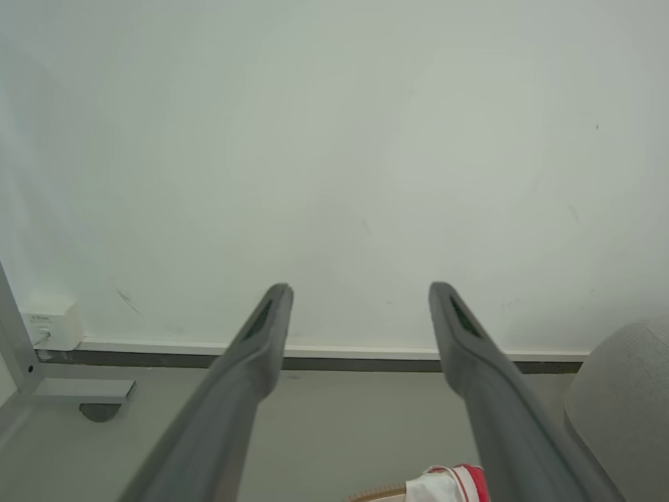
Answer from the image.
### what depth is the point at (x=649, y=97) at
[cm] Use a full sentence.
From the lens, the point at (x=649, y=97) is about 57.1 centimeters away.

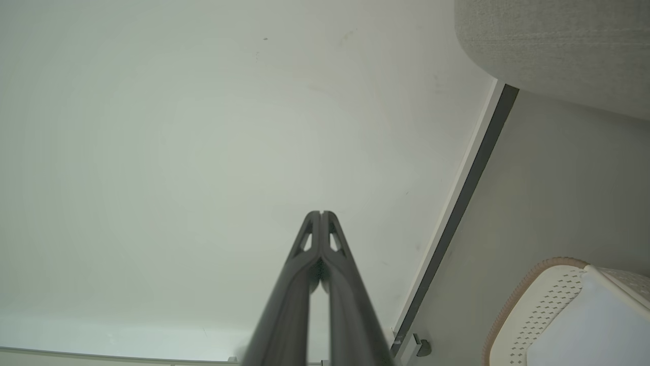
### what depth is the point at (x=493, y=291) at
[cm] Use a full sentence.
From the lens, the point at (x=493, y=291) is about 62.7 centimeters away.

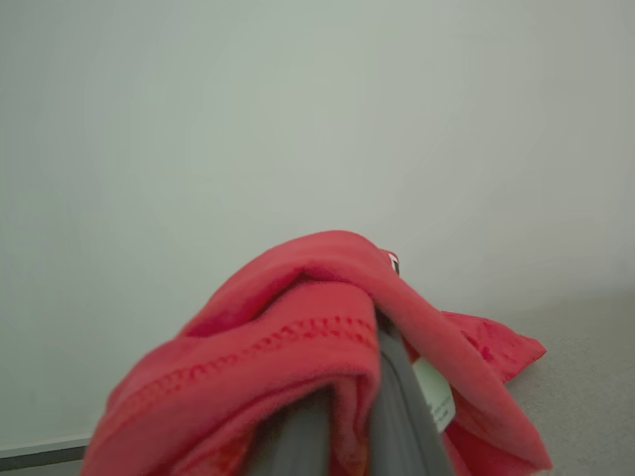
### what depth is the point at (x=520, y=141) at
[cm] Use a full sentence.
From the lens, the point at (x=520, y=141) is about 64.6 centimeters away.

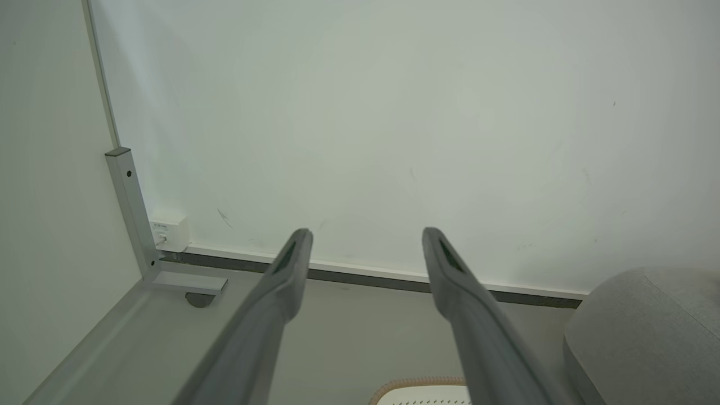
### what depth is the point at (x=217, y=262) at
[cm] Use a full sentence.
From the lens, the point at (x=217, y=262) is about 77.6 centimeters away.

